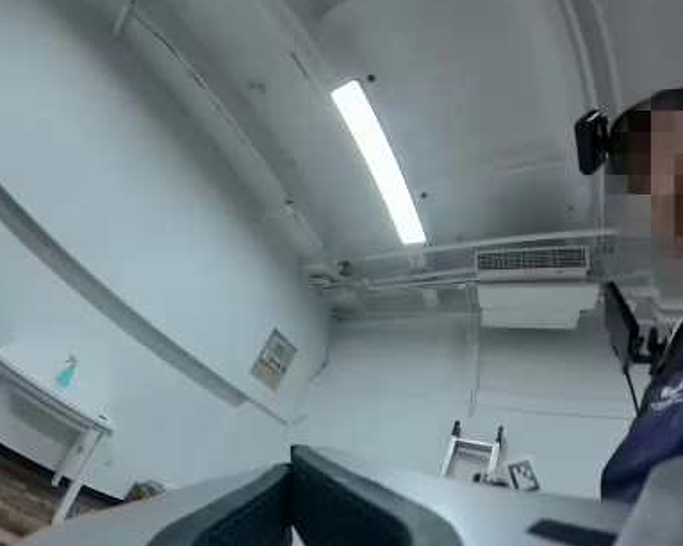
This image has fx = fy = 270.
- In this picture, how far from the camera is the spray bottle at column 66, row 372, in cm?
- 101cm
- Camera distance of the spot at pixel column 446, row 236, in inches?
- 106in
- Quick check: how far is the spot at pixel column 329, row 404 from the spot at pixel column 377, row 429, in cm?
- 63cm
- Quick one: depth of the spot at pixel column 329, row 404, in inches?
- 106in
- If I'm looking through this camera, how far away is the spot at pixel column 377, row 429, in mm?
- 2291mm
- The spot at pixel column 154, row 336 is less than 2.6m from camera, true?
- Yes
